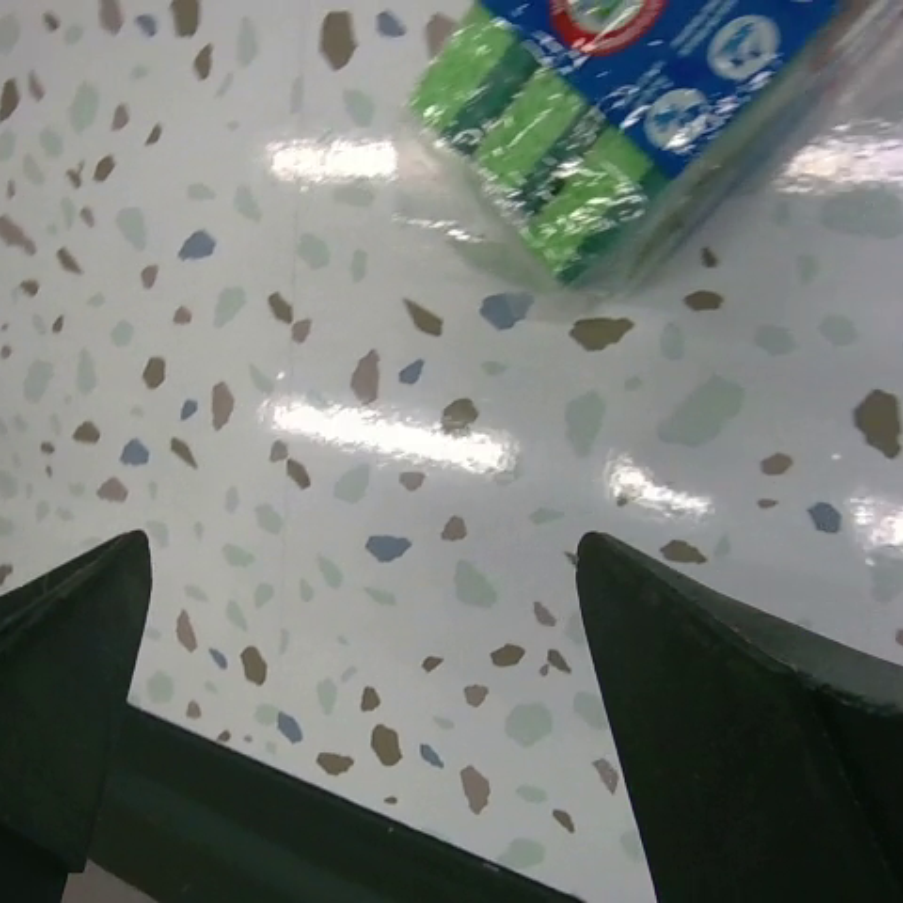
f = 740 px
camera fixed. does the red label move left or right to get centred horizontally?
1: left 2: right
1

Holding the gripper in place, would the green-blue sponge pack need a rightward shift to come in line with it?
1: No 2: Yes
1

